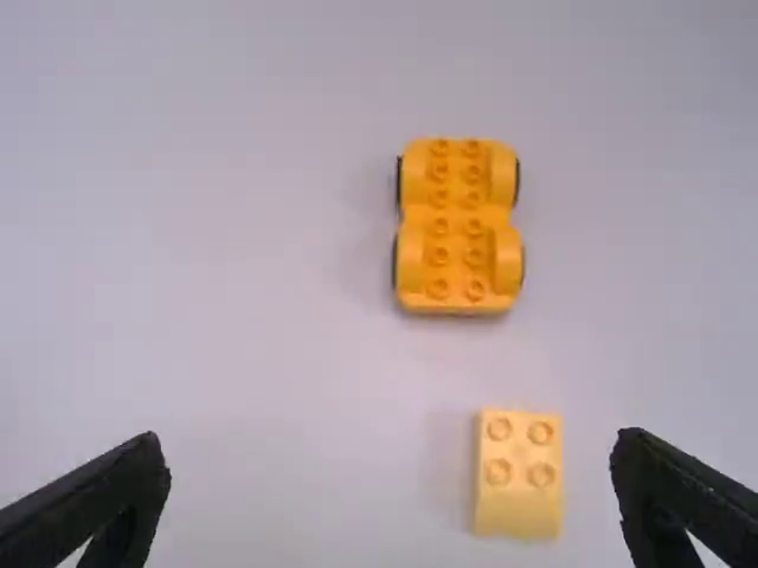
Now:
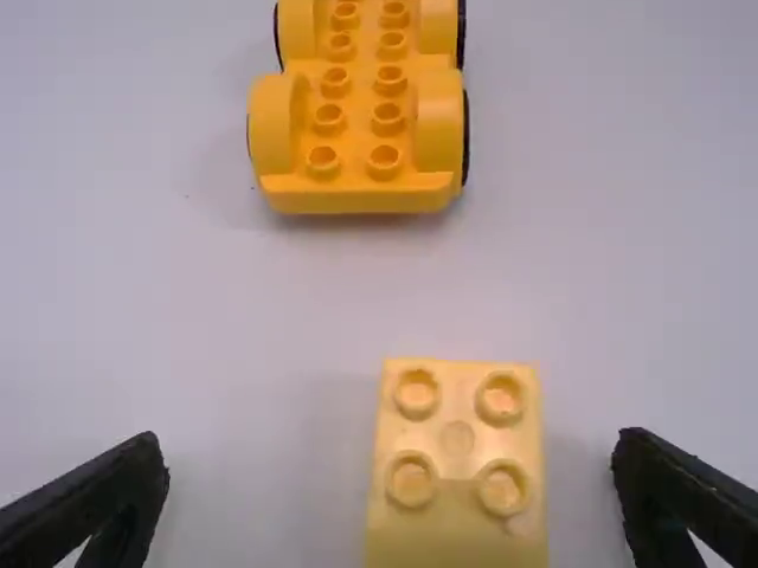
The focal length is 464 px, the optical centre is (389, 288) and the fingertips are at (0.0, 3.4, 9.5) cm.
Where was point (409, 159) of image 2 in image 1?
[489, 285]
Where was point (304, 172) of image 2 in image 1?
[430, 294]
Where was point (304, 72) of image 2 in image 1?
[422, 220]
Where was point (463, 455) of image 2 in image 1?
[523, 459]
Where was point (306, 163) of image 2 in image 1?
[431, 289]
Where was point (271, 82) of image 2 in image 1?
[411, 238]
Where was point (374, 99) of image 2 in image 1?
[466, 243]
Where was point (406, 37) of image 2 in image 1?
[483, 195]
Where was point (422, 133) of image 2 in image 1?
[498, 273]
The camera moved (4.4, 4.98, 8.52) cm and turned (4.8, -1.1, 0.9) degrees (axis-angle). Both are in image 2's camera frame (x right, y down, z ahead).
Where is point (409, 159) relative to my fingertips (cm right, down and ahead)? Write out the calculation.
In image 1: (489, 285)
Lens distortion: small
With the camera's turn undone = (489, 285) rotated by (-4.8, 1.1, -0.9) degrees = (499, 322)
Disparity in y = 322 - 159 = 163 px
Pixels from centre = 322 - 288 = 34 px
Depth = (focal length * move down - pixels from centre * move ahead) / disparity = (464 * 4.98 - 34 * 8.52) / 163 = (2310.72 - 289.68) / 163 = 2021.04 / 163 = 12.4 cm
Right of the camera = (x - centre x) * depth / focal length = (409 - 389) * 12.4 / 464 = 0.5 cm
Down from the camera = (y - centre y) * depth / focal length = (159 - 288) * 12.4 / 464 = -3.4 cm
Offset = (right, down, depth) - fingertips = (0.5, -3.4, 12.4) - (0.0, 3.4, 9.5) = (0.5, -6.8, 2.9) cm
Would closing now pinch that exact spot? no
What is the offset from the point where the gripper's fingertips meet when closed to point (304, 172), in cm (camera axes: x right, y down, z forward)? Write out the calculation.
In image 1: (430, 294)
Lens distortion: small
With the camera's turn undone = (430, 294) rotated by (-4.8, 1.1, -0.9) degrees = (440, 332)
Disparity in y = 332 - 172 = 160 px
Pixels from centre = 332 - 288 = 44 px
Depth = (focal length * move down - pixels from centre * move ahead) / disparity = (464 * 4.98 - 44 * 8.52) / 160 = (2310.72 - 374.88) / 160 = 1935.84 / 160 = 12.1 cm
Right of the camera = (x - centre x) * depth / focal length = (304 - 389) * 12.1 / 464 = -2.2 cm
Down from the camera = (y - centre y) * depth / focal length = (172 - 288) * 12.1 / 464 = -3.0 cm
Offset = (right, down, depth) - fingertips = (-2.2, -3.0, 12.1) - (0.0, 3.4, 9.5) = (-2.2, -6.4, 2.6) cm
Would closing now pinch that exact spot? no
